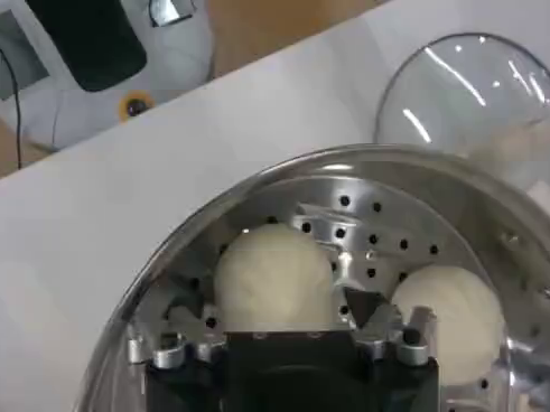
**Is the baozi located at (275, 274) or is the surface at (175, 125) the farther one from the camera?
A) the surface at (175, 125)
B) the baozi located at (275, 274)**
A) the surface at (175, 125)

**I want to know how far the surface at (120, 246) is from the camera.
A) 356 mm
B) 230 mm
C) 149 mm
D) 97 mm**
A) 356 mm

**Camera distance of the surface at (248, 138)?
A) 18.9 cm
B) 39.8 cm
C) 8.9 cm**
B) 39.8 cm

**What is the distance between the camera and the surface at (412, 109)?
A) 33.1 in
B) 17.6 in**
B) 17.6 in

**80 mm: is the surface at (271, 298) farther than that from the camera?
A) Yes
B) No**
A) Yes

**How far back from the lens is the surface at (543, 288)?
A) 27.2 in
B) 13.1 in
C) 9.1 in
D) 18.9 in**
C) 9.1 in

